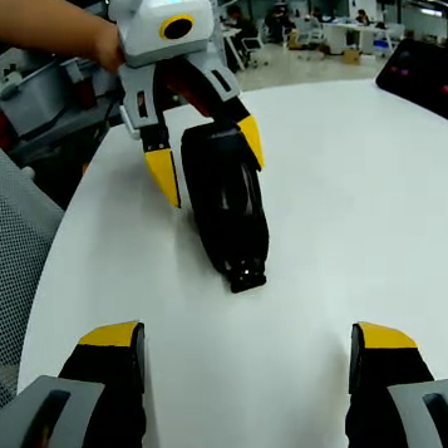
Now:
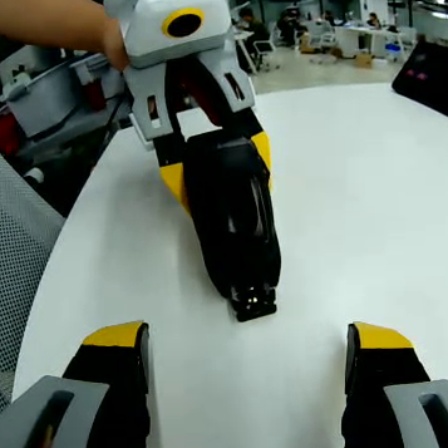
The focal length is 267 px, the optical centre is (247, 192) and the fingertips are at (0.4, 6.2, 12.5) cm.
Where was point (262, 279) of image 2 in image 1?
[253, 254]
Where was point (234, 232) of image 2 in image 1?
[226, 209]
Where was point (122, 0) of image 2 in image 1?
[125, 6]
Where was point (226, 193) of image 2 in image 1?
[219, 175]
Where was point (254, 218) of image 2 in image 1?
[244, 200]
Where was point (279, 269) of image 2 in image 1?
[267, 244]
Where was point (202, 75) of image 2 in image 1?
[191, 73]
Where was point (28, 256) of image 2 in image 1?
[30, 246]
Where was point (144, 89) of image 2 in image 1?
[135, 85]
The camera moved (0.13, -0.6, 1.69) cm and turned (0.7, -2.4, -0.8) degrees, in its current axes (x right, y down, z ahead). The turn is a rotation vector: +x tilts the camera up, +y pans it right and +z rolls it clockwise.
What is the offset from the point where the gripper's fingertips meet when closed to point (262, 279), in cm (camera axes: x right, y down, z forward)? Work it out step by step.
Same point in image 1: (253, 254)
Lens distortion: too large to triangulate
Estimated depth ≈ 14.9 cm
Right of the camera ≈ 0.9 cm
Down from the camera ≈ 5.0 cm
Offset = (right, down, depth) - fingertips = (0.9, 5.0, 14.9) - (0.4, 6.2, 12.5) = (0.5, -1.2, 2.4) cm
Between the fingers? no
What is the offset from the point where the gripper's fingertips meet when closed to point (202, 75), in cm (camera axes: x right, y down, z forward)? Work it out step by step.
Same point in image 1: (191, 73)
Lens distortion: too large to triangulate
Estimated depth ≈ 21.1 cm
Right of the camera ≈ -3.8 cm
Down from the camera ≈ -10.1 cm
Offset = (right, down, depth) - fingertips = (-3.8, -10.1, 21.1) - (0.4, 6.2, 12.5) = (-4.2, -16.3, 8.6) cm
Between the fingers? no
